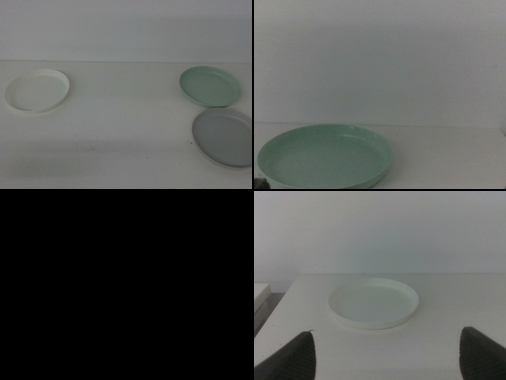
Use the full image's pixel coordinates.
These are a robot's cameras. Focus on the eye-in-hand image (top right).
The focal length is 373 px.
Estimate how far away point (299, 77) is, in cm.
63.3
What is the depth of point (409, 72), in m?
0.631
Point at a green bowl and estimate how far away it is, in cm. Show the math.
Location: (324, 159)
Endpoints: (258, 154), (391, 163)
Apparent size = √((391 - 258)² + (163 - 154)²) = 133 px
Physical size ≈ 18.6 cm
Depth = focal length × physical size / apparent size = 373 × 18.6 / 133 = 52.2 cm
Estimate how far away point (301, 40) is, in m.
0.609
